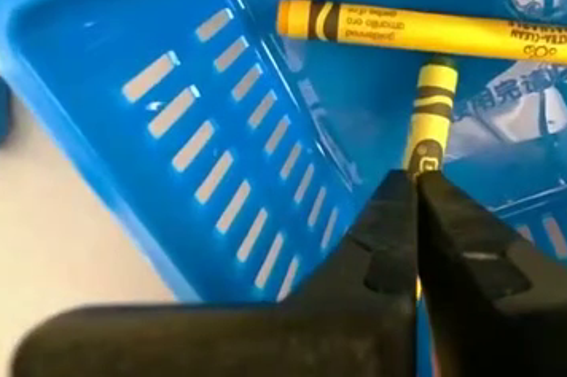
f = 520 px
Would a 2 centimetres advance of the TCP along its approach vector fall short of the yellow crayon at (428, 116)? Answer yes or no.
No

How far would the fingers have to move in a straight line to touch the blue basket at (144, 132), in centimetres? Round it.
About 6 centimetres

